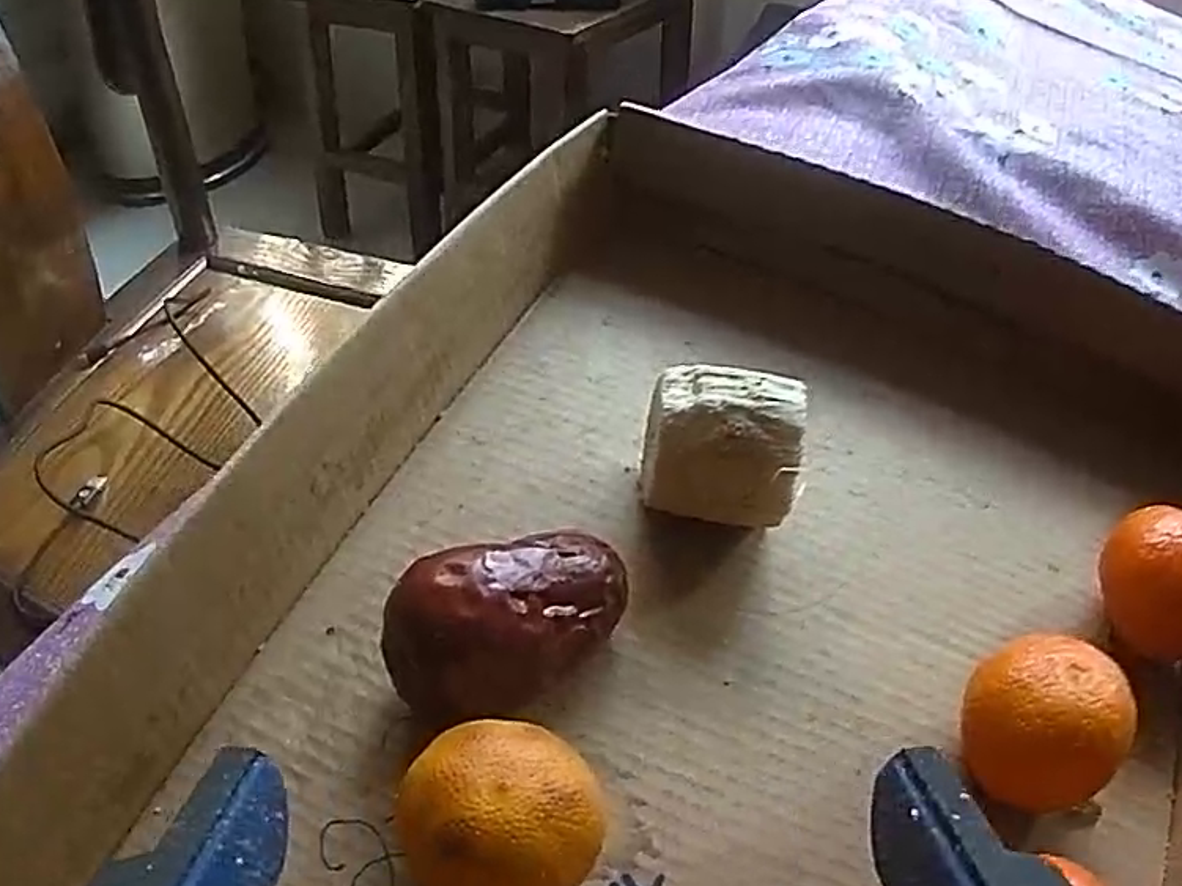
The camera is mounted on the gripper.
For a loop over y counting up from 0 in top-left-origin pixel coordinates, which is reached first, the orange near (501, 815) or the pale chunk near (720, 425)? the pale chunk
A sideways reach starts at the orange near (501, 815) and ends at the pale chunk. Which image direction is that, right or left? right
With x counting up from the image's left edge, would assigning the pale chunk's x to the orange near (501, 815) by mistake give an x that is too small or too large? too large
